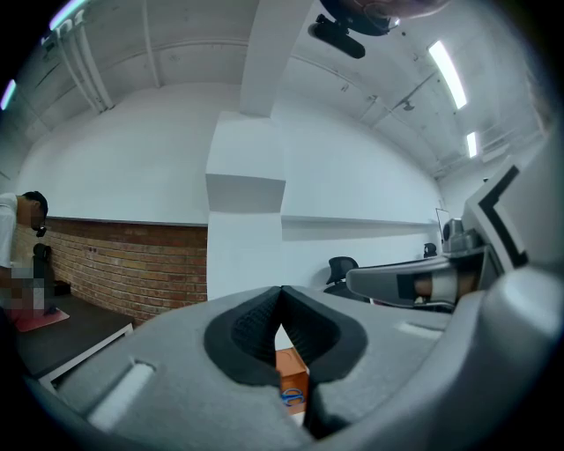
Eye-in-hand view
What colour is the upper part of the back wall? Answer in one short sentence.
The upper part of the back wall is white.
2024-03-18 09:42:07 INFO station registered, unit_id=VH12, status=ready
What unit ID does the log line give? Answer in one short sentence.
The unit ID in the log line is VH12.
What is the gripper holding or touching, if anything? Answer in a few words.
Nothing that can be seen.
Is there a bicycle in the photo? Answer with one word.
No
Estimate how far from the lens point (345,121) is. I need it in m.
roughly 1.467 m
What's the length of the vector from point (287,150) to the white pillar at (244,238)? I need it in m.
roughly 0.768 m
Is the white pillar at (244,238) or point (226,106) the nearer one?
the white pillar at (244,238)
